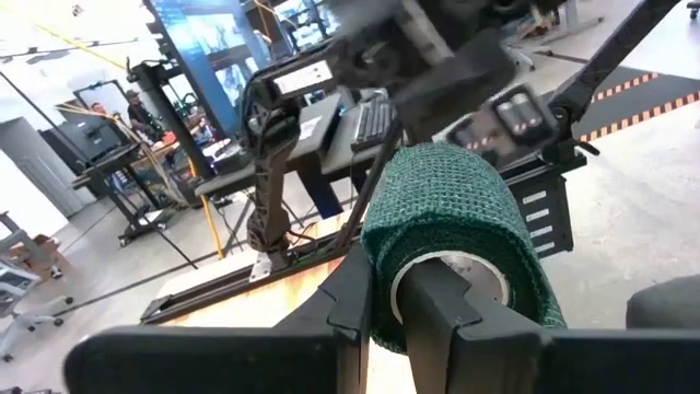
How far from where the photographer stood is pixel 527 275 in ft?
0.293

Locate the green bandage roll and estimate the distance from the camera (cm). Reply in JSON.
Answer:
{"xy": [448, 236], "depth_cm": 8.8}

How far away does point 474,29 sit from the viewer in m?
0.192

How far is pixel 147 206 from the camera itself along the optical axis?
153.89 inches

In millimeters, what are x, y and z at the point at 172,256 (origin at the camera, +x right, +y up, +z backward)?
(-1628, -508, -3177)

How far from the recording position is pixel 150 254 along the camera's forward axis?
11.318 ft

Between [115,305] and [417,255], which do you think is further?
[115,305]

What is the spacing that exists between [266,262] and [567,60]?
11.875 feet

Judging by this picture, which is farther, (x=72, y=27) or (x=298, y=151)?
(x=72, y=27)

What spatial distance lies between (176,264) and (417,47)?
10.713ft

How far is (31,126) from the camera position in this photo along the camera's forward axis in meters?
4.293

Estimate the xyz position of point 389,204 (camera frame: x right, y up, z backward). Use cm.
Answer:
(1.0, -0.1, -9.9)

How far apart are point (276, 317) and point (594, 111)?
2710 mm

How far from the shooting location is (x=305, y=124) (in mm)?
1289

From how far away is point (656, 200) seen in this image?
160.4 cm

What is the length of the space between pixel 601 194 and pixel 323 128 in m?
1.506

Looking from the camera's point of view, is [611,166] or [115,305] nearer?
[611,166]

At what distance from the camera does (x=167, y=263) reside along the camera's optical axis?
3.103 meters
